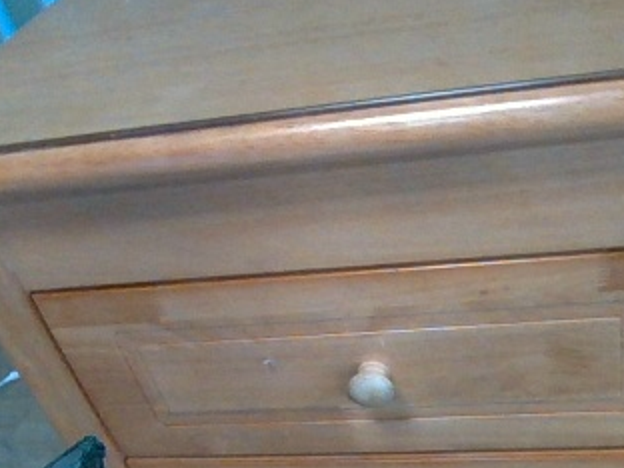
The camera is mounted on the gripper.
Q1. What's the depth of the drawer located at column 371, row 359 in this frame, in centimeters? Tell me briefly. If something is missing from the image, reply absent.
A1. In camera coordinates, the drawer located at column 371, row 359 has a depth of 44.3 centimeters.

